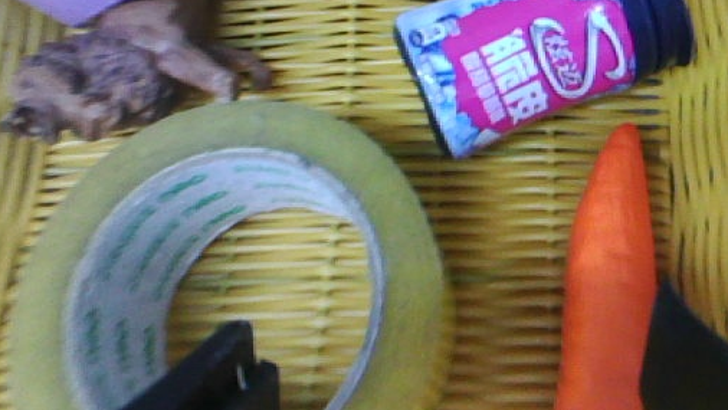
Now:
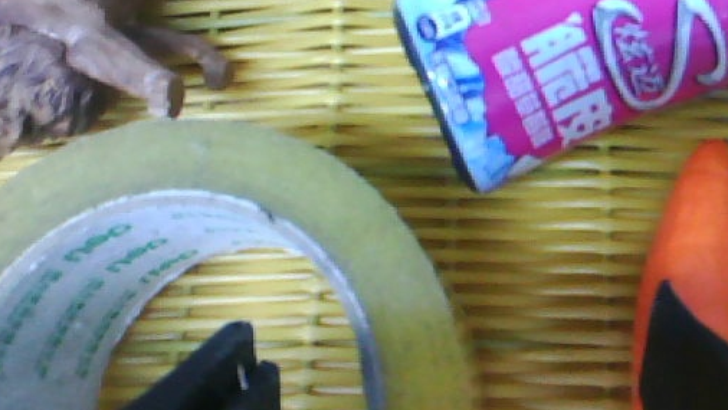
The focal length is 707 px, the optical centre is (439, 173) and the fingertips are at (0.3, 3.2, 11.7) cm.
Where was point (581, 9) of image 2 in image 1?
[522, 25]
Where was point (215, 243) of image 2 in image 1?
[259, 200]
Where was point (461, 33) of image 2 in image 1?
[439, 42]
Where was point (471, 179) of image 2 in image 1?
[447, 146]
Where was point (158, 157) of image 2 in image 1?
[228, 126]
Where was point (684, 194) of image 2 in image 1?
[603, 162]
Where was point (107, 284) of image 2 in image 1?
[181, 226]
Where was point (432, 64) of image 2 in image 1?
[419, 62]
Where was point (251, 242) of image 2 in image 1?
[285, 200]
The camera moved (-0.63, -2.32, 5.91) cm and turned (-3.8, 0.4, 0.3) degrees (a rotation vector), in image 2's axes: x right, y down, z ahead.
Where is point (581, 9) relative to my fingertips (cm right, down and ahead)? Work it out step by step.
Same point in image 1: (522, 25)
Lens distortion: small
Corrected for the turn = (522, 25) rotated by (3.8, -0.4, -0.3) degrees = (517, -25)
Parallax in x = 517 - 581 = -64 px
Pixels from centre = 517 - 439 = 78 px
Depth = (focal length * move right - pixels from centre * move ahead) / parallax = (707 * (-0.63) - 78 * 5.91) / (-64) = (-445.41 - 460.98) / (-64) = -906.39 / (-64) = 14.2 cm
Right of the camera = (x - centre x) * depth / focal length = (581 - 439) * 14.2 / 707 = 2.9 cm
Down from the camera = (y - centre y) * depth / focal length = (9 - 173) * 14.2 / 707 = -3.3 cm
From the fingertips = (right, down, depth) - fingertips = (2.9, -3.3, 14.2) - (0.3, 3.2, 11.7) = (2.6, -6.5, 2.5) cm
If I closed now, would that point be between the fingertips? no
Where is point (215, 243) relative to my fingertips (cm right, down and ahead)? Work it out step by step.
Same point in image 1: (259, 200)
Lens distortion: small
Corrected for the turn = (259, 200) rotated by (3.8, -0.4, -0.3) degrees = (254, 154)
Parallax in y = 154 - 243 = -89 px
Pixels from centre = 154 - 173 = -19 px
Depth = (focal length * move down - pixels from centre * move ahead) / parallax = (707 * (-2.32) - (-19) * 5.91) / (-89) = (-1640.24 - (-112.29)) / (-89) = -1527.95 / (-89) = 17.2 cm
Right of the camera = (x - centre x) * depth / focal length = (215 - 439) * 17.2 / 707 = -5.4 cm
Down from the camera = (y - centre y) * depth / focal length = (243 - 173) * 17.2 / 707 = 1.7 cm
From the fingertips = (right, down, depth) - fingertips = (-5.4, 1.7, 17.2) - (0.3, 3.2, 11.7) = (-5.7, -1.5, 5.5) cm
If I closed now, would that point be between the fingertips? no
